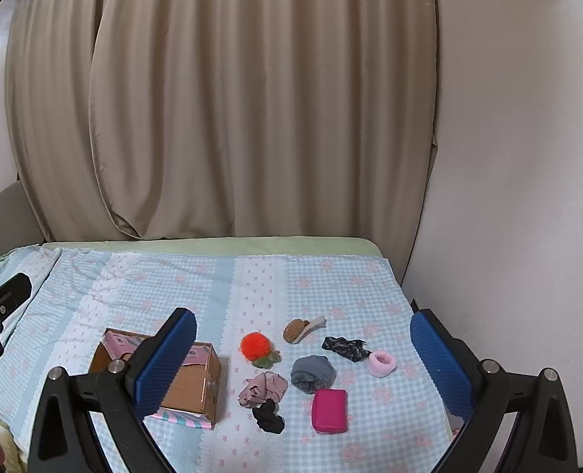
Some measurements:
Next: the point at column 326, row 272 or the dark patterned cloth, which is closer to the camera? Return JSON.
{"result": "dark patterned cloth"}
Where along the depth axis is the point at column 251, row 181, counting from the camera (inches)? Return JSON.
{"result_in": 37.6}
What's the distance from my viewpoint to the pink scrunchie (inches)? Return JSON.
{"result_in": 20.8}
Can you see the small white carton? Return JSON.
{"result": false}
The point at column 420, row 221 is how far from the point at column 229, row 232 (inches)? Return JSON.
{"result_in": 32.1}
